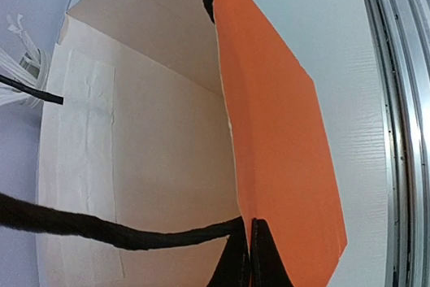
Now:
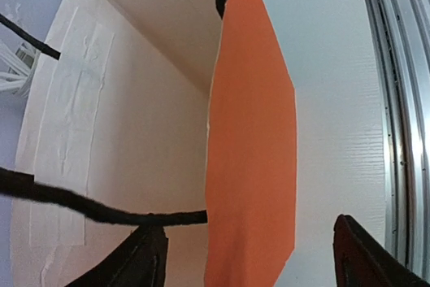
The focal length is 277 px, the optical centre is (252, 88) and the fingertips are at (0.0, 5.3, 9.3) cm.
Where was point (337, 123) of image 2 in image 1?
[340, 122]
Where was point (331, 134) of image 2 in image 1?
[334, 132]
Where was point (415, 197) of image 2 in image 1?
[415, 191]
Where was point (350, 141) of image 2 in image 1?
[353, 138]
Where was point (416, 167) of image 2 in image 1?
[416, 162]
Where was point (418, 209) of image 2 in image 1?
[418, 201]
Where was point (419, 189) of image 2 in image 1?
[419, 183]
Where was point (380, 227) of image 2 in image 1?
[383, 219]
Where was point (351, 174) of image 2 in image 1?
[355, 170]
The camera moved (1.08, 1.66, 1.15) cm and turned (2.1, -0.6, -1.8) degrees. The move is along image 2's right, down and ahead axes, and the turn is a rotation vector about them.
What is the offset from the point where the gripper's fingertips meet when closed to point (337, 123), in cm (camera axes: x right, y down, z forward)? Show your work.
Same point in image 1: (340, 122)
Lens distortion: small
With the camera's turn undone = (340, 122) rotated by (-2.1, 0.6, 1.8) degrees = (342, 135)
Parallax in y = 135 - 123 = 12 px
Pixels from centre = 135 - 88 = 47 px
Depth = (focal length * move down - pixels from centre * move ahead) / parallax = (277 * 1.66 - 47 * 1.15) / 12 = (459.82 - 54.05) / 12 = 405.77 / 12 = 33.8 cm
Right of the camera: about 10.9 cm
Down from the camera: about 4.5 cm
Offset = (right, down, depth) - fingertips = (10.9, 4.5, 33.8) - (0.0, 5.3, 9.3) = (10.9, -0.8, 24.5) cm
Would closing now pinch that exact spot? no
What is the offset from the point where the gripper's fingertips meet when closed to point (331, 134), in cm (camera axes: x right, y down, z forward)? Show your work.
Same point in image 1: (334, 132)
Lens distortion: too large to triangulate
Estimated depth: about 33.1 cm
Right of the camera: about 9.8 cm
Down from the camera: about 5.7 cm
Offset = (right, down, depth) - fingertips = (9.8, 5.7, 33.1) - (0.0, 5.3, 9.3) = (9.8, 0.4, 23.8) cm
Would closing now pinch that exact spot? no
